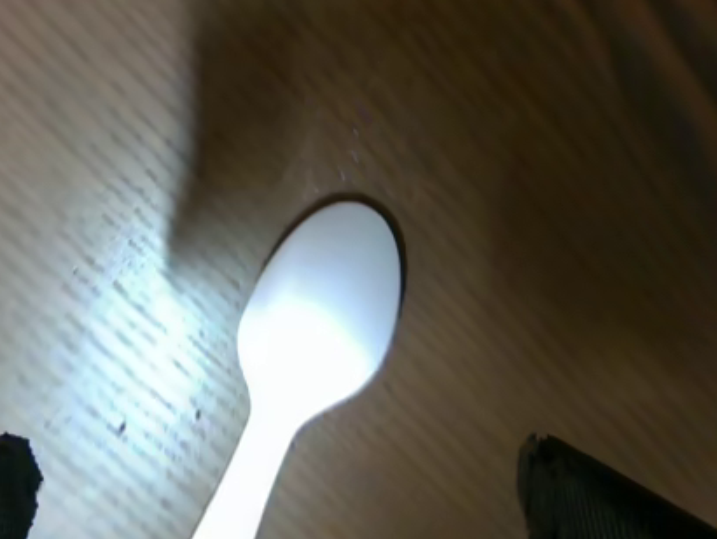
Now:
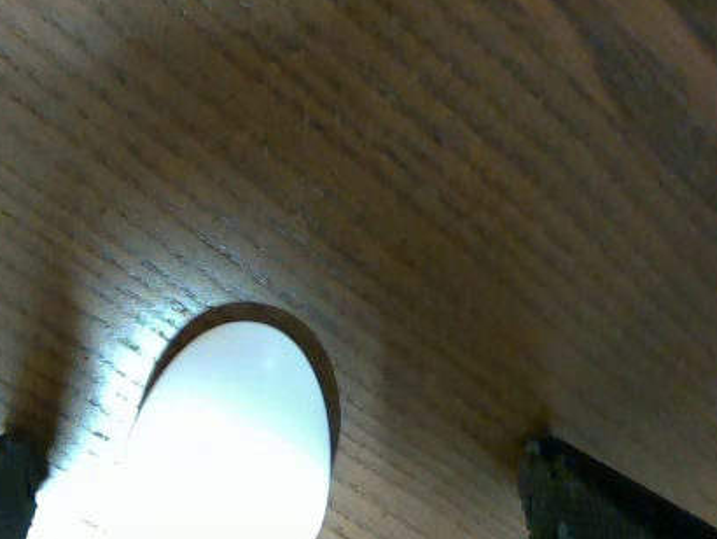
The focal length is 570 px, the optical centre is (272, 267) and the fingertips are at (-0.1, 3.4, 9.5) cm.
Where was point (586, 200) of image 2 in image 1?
[594, 149]
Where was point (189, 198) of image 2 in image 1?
[335, 114]
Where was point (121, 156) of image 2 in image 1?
[297, 78]
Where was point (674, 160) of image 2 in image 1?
[658, 132]
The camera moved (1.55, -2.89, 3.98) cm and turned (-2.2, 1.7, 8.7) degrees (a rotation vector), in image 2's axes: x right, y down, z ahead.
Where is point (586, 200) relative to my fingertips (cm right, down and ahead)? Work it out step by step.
Same point in image 1: (594, 149)
Lens distortion: small
With the camera's turn undone = (594, 149) rotated by (2.2, -1.7, -8.7) degrees = (552, 82)
Parallax in y = 82 - 200 = -118 px
Pixels from centre = 82 - 267 = -185 px
Depth = (focal length * move down - pixels from centre * move ahead) / parallax = (570 * (-2.89) - (-185) * 3.98) / (-118) = (-1647.3 - (-736.3)) / (-118) = -911 / (-118) = 7.7 cm
Right of the camera = (x - centre x) * depth / focal length = (586 - 272) * 7.7 / 570 = 4.2 cm
Down from the camera = (y - centre y) * depth / focal length = (200 - 267) * 7.7 / 570 = -0.9 cm
Offset = (right, down, depth) - fingertips = (4.2, -0.9, 7.7) - (-0.1, 3.4, 9.5) = (4.3, -4.3, -1.8) cm
Between the fingers? no
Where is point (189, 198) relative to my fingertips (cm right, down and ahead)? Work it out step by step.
Same point in image 1: (335, 114)
Lens distortion: small
With the camera's turn undone = (335, 114) rotated by (2.2, -1.7, -8.7) degrees = (293, 84)
Parallax in y = 84 - 198 = -114 px
Pixels from centre = 84 - 267 = -183 px
Depth = (focal length * move down - pixels from centre * move ahead) / parallax = (570 * (-2.89) - (-183) * 3.98) / (-114) = (-1647.3 - (-728.34)) / (-114) = -918.96 / (-114) = 8.1 cm
Right of the camera = (x - centre x) * depth / focal length = (189 - 272) * 8.1 / 570 = -1.2 cm
Down from the camera = (y - centre y) * depth / focal length = (198 - 267) * 8.1 / 570 = -1.0 cm
Offset = (right, down, depth) - fingertips = (-1.2, -1.0, 8.1) - (-0.1, 3.4, 9.5) = (-1.1, -4.4, -1.4) cm
Between the fingers? no
